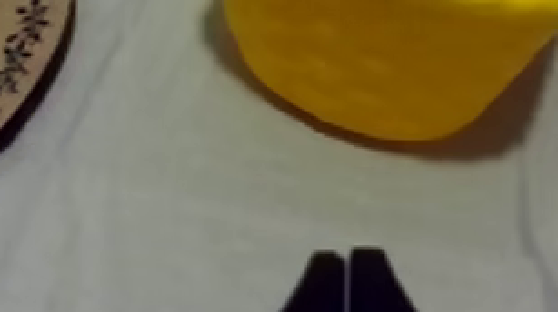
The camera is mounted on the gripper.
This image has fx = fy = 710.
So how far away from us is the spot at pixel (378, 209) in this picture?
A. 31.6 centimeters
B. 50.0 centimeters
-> A. 31.6 centimeters
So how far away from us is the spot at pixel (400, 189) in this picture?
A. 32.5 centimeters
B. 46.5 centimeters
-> A. 32.5 centimeters
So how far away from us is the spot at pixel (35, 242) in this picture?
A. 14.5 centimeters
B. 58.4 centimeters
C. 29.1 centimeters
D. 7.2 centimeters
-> C. 29.1 centimeters
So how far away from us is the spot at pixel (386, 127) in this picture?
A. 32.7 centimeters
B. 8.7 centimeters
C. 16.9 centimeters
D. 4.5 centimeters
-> A. 32.7 centimeters
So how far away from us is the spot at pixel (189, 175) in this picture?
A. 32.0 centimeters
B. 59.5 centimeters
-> A. 32.0 centimeters
